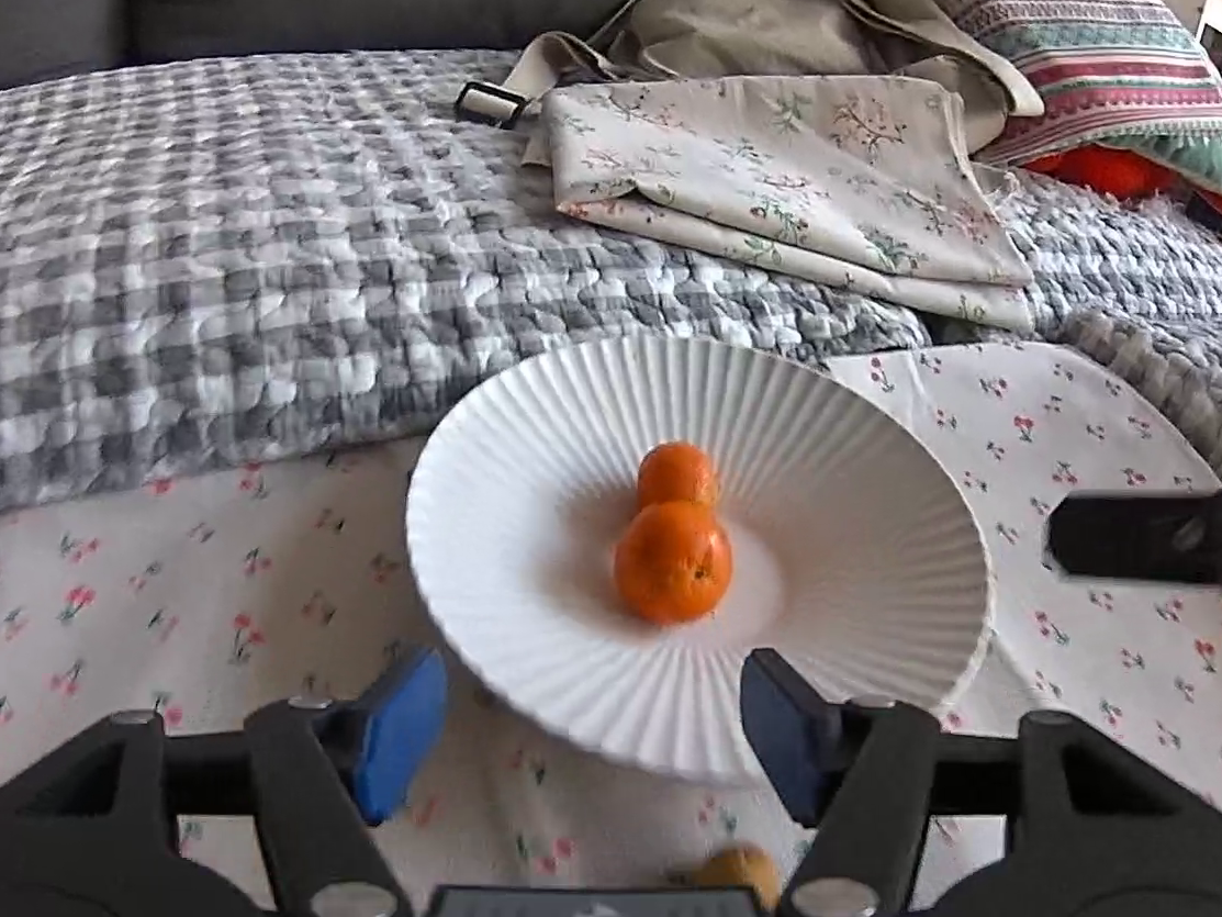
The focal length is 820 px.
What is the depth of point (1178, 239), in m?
0.602
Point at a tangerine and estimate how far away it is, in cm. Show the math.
Location: (673, 554)
Endpoints: (672, 502), (672, 623)
Span in the image = 623 − 502 = 121 px
Real span ≈ 4.2 cm
Distance = focal length × real span / span in the image = 820 × 4.2 / 121 = 28.5 cm
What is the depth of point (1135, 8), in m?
0.550
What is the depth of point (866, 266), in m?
0.446
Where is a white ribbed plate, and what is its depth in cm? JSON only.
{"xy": [856, 544], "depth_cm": 31.7}
